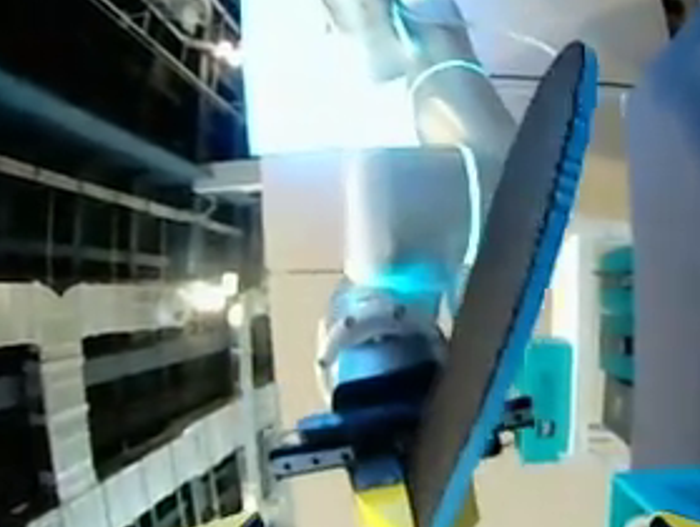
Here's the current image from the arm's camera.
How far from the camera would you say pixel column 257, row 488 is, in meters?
Around 7.118 meters.
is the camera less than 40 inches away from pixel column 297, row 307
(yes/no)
No.
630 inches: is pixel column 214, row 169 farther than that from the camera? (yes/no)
No.
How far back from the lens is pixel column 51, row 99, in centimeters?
It's roughly 406.9 centimeters from the lens.
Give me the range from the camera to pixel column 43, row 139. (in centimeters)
Estimated at 459.3 centimeters.
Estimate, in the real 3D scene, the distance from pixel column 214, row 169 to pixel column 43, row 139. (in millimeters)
Looks like 2448 millimeters.
